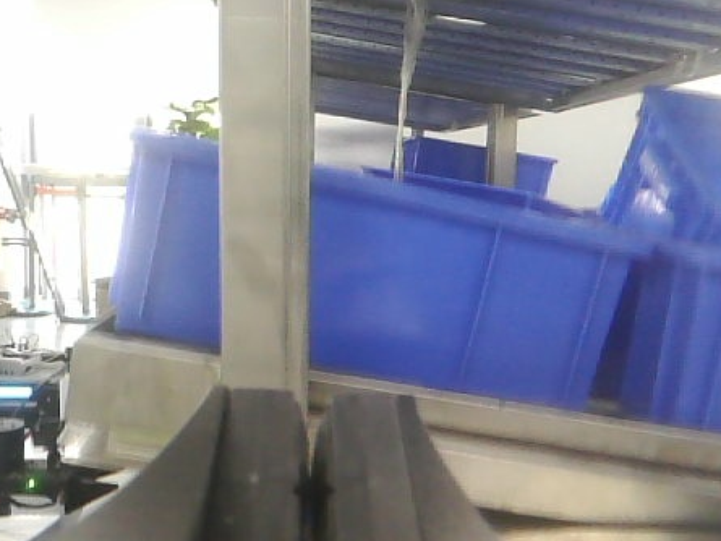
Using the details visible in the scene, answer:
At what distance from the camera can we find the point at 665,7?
1202mm

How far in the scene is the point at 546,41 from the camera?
4.878 feet

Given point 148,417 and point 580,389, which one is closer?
point 148,417

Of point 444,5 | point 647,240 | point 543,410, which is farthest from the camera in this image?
point 444,5

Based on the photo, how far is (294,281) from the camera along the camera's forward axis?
57.8 centimetres

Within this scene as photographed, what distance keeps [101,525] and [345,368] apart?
0.628 meters

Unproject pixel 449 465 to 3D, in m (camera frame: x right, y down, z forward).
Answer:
(0.066, 0.146, 0.610)

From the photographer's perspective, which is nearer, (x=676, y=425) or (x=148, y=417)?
(x=148, y=417)

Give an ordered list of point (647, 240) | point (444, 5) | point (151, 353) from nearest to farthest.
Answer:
point (151, 353), point (647, 240), point (444, 5)

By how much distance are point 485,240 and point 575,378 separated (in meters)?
0.154

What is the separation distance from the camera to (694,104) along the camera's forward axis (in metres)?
0.883

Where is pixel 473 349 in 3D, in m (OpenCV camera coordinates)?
(0.099, 0.069, 0.718)

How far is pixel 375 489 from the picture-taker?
90 mm

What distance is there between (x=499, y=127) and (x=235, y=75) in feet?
6.332

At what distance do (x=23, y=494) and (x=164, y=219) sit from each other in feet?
2.368

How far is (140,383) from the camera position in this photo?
621 mm

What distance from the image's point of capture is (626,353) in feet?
2.533

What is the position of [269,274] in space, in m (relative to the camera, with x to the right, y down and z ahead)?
(-0.066, 0.003, 0.571)

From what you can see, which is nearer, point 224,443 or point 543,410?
point 224,443

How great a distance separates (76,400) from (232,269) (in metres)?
0.181

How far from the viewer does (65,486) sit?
1.166m

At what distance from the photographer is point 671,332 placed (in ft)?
2.300

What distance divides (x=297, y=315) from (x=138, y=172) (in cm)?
17.7
